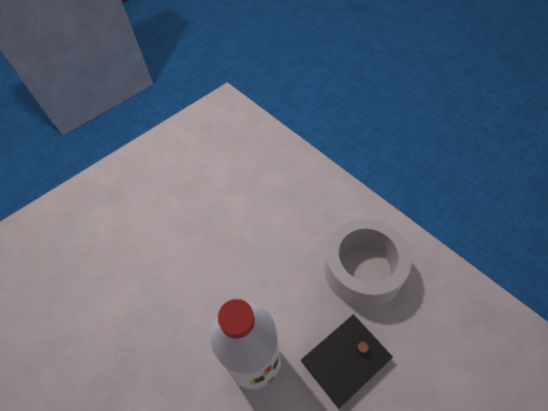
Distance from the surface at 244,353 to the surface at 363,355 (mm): 187
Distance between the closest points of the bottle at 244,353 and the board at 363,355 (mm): 25
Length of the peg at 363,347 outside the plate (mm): 12
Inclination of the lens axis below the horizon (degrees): 57
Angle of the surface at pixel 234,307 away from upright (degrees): 90
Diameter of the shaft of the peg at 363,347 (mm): 12
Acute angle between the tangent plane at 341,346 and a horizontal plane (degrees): 0
